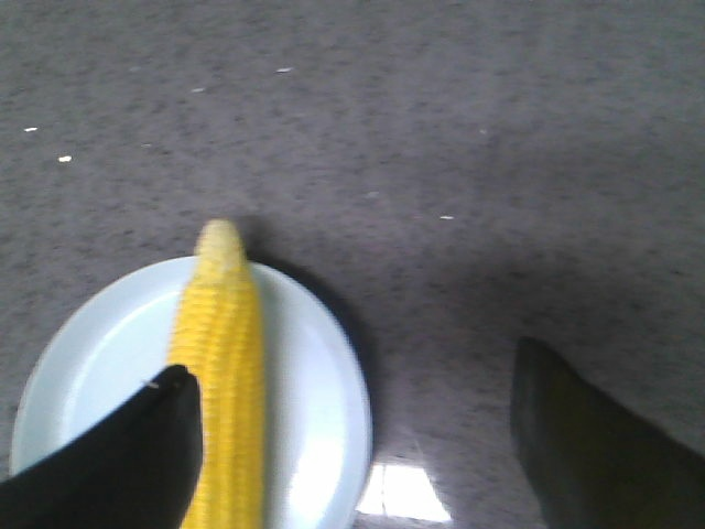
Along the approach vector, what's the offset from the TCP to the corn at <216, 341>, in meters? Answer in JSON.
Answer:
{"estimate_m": 0.115}
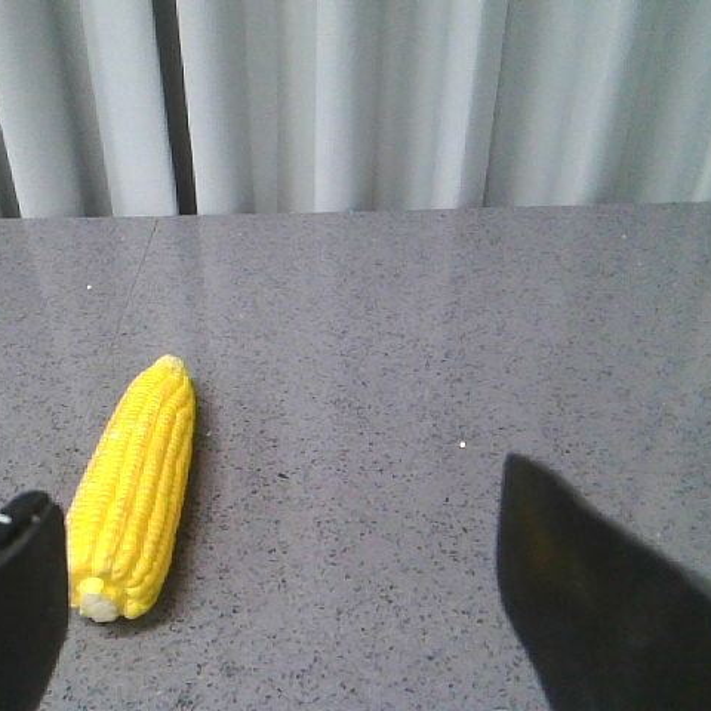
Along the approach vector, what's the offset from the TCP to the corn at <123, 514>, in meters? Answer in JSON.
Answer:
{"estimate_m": 0.177}
